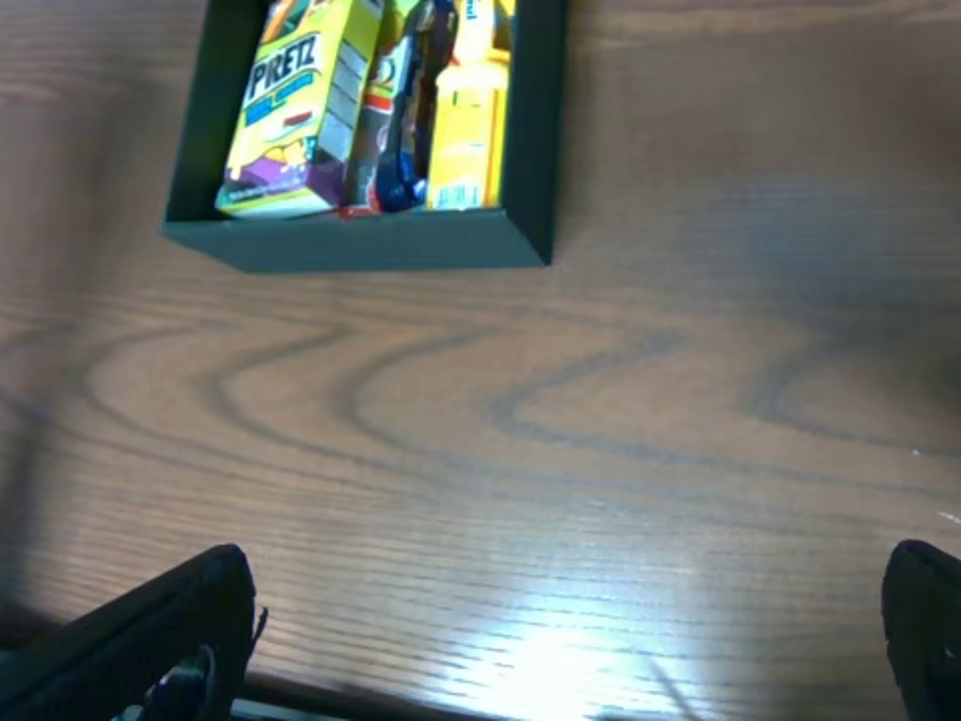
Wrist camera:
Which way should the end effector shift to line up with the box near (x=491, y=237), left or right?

Left.

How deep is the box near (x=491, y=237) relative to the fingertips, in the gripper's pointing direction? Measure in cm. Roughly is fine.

~26 centimeters.

